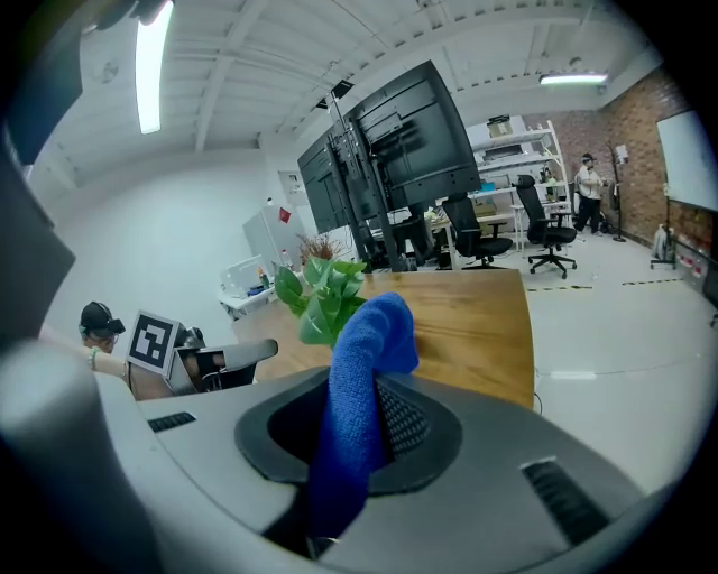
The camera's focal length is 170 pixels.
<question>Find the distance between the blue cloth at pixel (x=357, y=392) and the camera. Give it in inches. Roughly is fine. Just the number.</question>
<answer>3</answer>
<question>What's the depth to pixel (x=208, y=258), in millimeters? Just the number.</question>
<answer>1590</answer>
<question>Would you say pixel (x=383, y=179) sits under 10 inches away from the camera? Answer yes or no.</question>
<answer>No</answer>
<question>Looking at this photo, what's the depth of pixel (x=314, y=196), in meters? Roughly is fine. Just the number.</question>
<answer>1.22</answer>
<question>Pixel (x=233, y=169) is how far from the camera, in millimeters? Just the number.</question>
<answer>1708</answer>
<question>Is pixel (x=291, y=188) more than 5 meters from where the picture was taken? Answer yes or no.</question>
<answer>No</answer>
